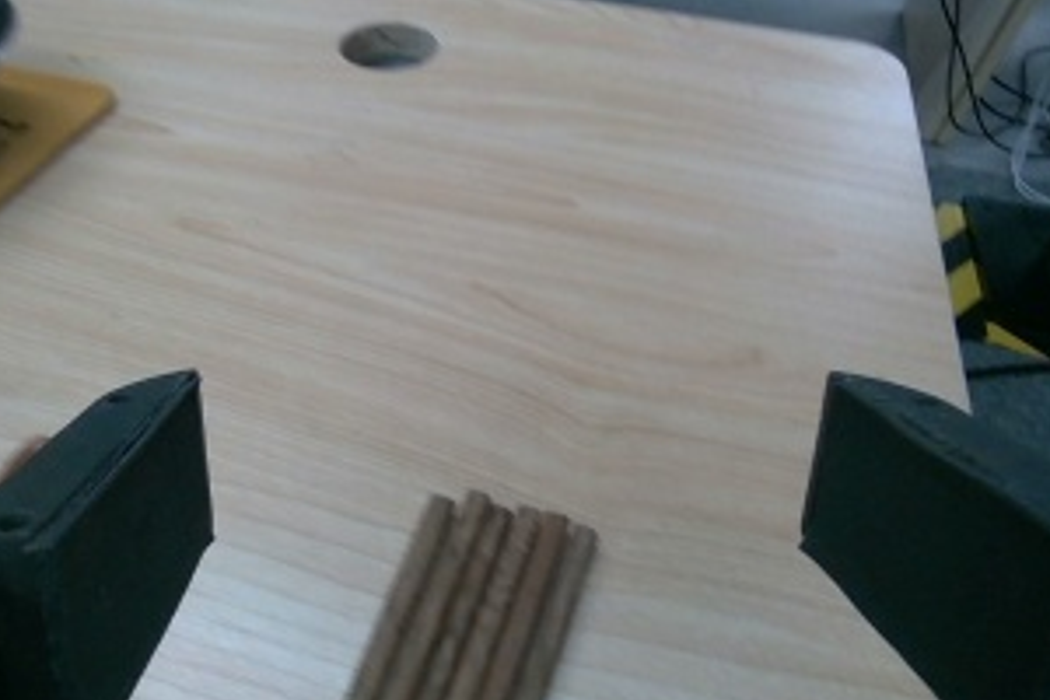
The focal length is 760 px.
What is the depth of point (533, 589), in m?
0.188
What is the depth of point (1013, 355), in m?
1.051
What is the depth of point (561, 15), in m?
0.406
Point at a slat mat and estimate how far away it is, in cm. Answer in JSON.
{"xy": [463, 638], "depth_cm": 18.1}
